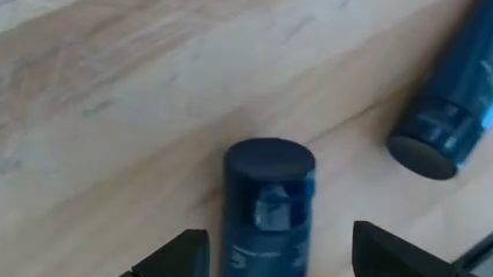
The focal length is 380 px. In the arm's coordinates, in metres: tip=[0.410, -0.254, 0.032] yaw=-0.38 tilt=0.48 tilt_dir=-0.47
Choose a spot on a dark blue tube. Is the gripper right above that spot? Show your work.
Dark blue tube: at (455, 106)
Spot straight below the gripper: (268, 225)
Gap right in the image ≈ 0.076 m
Gap up in the image ≈ 0.028 m
Image right, in the arm's axes = (cos(yaw), sin(yaw)) = (cos(-0.38), sin(-0.38)) = (0.929, -0.371)
Image up, in the arm's axes = (-sin(yaw), cos(yaw)) = (0.371, 0.929)
Move = gap right * image right + gap up * image up = 0.076 * (0.929, -0.371) + 0.028 * (0.371, 0.929) = (0.081, -0.002) m
New position = tip + move = (0.410, -0.254) + (0.081, -0.002) = (0.491, -0.256) m
Length of the move = sqrt(0.081^2 + (-0.002)^2) = 0.081 m
Lined up (within 0.02 m)? 0.081 >= 0.02, so no
